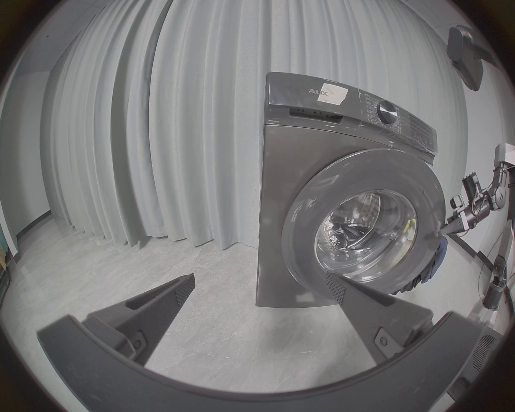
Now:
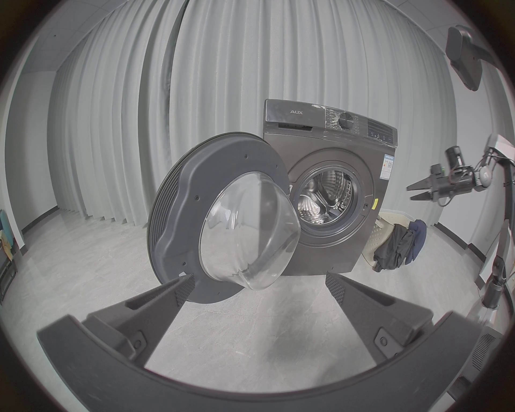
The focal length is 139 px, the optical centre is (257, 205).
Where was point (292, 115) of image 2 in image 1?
[312, 96]
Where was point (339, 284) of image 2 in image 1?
on the gripper
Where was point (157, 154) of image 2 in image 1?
[138, 157]
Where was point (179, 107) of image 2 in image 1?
[162, 100]
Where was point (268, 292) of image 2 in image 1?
[269, 329]
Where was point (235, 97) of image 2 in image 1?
[229, 85]
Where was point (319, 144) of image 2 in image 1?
[351, 145]
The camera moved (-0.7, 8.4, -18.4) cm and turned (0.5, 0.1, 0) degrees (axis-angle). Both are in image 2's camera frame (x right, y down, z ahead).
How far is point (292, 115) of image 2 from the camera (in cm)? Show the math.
Same point in image 1: (312, 96)
Lens distortion: too large to triangulate
Depth ≈ 42.1 cm
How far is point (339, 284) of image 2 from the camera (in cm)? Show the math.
Same point in image 1: it moves with the camera, so can't triangulate
Depth ≈ 7.9 cm
